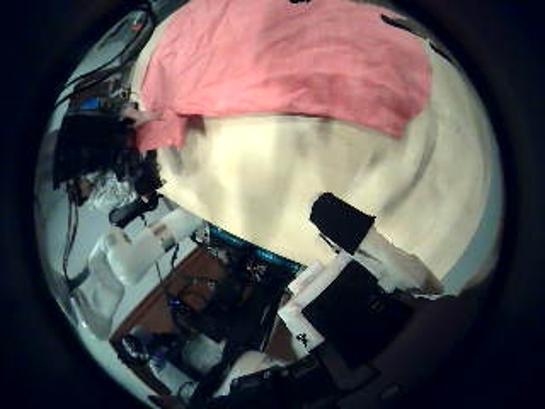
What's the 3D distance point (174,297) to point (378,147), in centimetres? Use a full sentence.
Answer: The 3D distance between point (174,297) and point (378,147) comes to 48.9 centimetres.
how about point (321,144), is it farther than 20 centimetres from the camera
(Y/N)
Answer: N
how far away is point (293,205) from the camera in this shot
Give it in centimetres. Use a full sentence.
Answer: The depth of point (293,205) is 20.0 centimetres.
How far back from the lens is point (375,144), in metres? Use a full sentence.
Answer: The z-distance from the camera to point (375,144) is 0.116 metres.
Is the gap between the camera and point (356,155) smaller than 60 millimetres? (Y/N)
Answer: N
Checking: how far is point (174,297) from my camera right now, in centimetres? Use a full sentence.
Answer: Relative to the camera, point (174,297) sits at a depth of 22.4 centimetres.
